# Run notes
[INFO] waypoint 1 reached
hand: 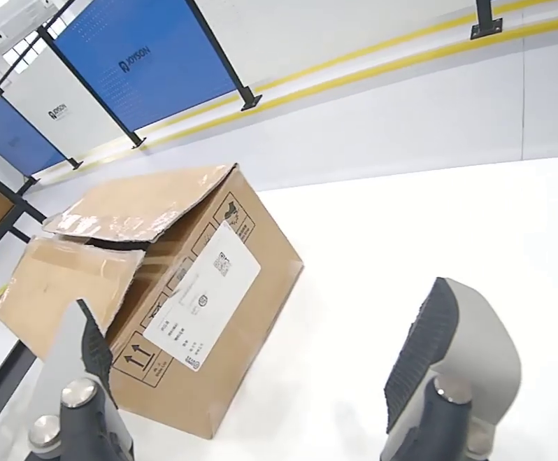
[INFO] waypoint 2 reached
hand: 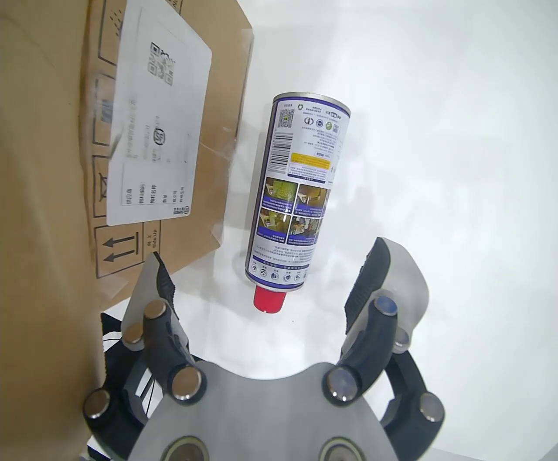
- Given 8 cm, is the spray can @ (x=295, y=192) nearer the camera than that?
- No.
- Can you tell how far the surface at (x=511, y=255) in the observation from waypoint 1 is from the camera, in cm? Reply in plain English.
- About 30.9 cm from the camera.
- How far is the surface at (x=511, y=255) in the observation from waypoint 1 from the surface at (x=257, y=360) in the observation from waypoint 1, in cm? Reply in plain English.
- Roughly 27.8 cm in a straight line.
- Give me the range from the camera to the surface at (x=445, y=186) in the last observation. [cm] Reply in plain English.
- Its depth is about 19.0 cm.
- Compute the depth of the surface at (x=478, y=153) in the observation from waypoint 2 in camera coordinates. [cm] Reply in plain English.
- Depth: 17.6 cm.
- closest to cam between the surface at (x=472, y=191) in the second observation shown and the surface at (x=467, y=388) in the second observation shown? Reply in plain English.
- The surface at (x=472, y=191) in the second observation shown, it seems.
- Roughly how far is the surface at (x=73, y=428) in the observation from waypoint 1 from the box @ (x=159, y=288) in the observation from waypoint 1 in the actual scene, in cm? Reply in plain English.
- My estimate is 21.3 cm.
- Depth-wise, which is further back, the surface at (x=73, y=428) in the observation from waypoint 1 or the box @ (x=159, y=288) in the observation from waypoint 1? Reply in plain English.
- The box @ (x=159, y=288) in the observation from waypoint 1 is the farther one.
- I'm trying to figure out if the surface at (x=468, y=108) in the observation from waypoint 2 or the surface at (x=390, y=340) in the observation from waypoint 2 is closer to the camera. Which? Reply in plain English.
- The surface at (x=390, y=340) in the observation from waypoint 2, by the look of it.
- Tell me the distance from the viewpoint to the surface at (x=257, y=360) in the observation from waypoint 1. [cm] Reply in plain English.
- Estimated at 37.4 cm.
